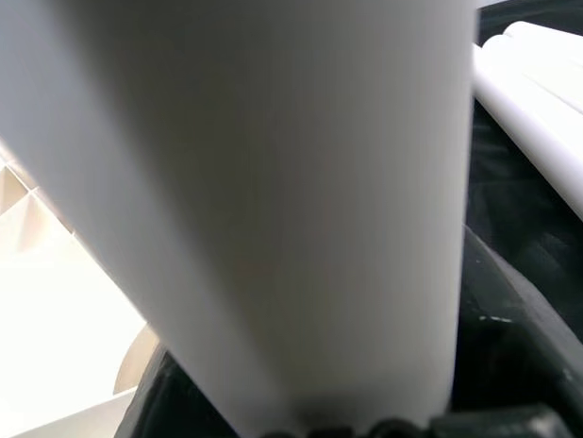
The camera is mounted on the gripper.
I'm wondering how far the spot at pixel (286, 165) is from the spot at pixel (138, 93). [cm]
The distance from the spot at pixel (138, 93) to the spot at pixel (286, 165) is 1.7 cm.
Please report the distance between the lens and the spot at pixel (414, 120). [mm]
The estimated depth of the spot at pixel (414, 120) from the camera is 45 mm.
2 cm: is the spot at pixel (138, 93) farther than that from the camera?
yes
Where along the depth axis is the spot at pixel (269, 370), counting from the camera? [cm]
The estimated depth of the spot at pixel (269, 370) from the camera is 6.2 cm.
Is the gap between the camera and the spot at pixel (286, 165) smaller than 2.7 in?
yes
